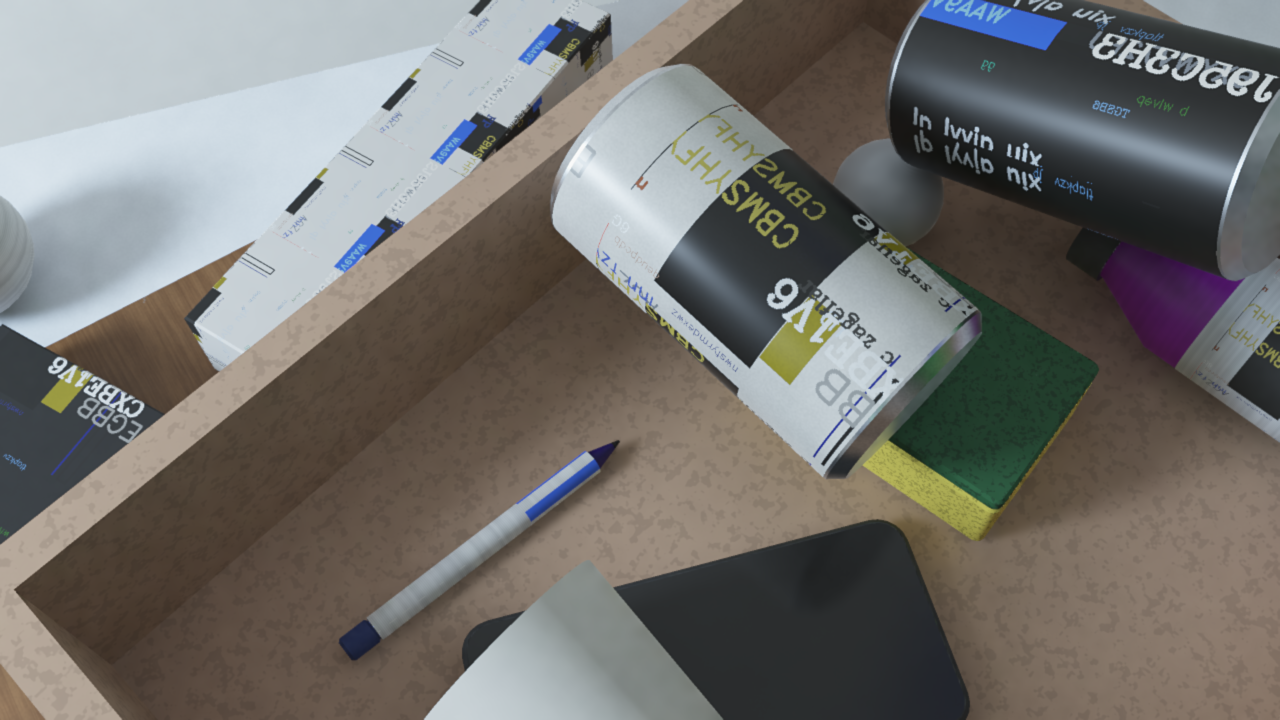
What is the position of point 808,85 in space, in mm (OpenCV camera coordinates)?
(67, -110, 526)

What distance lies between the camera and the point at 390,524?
1.435 feet

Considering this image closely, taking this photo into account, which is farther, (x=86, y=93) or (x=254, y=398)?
(x=86, y=93)

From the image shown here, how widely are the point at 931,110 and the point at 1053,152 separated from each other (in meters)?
0.044

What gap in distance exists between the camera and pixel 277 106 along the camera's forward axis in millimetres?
532

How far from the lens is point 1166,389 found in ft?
1.502

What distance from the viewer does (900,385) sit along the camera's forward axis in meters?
0.352

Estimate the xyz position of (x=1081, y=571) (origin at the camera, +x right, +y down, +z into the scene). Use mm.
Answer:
(143, 69, 426)

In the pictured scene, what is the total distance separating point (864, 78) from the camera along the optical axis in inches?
20.77

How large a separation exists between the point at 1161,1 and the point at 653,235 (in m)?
0.303

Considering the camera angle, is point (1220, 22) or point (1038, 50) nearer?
point (1038, 50)

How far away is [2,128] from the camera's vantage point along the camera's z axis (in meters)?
0.845

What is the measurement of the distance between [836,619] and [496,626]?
0.106 metres

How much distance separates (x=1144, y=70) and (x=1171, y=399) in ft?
0.435

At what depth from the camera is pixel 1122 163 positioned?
1.234 ft

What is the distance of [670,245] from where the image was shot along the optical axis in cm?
37.2

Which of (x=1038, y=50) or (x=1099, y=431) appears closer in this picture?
(x=1038, y=50)
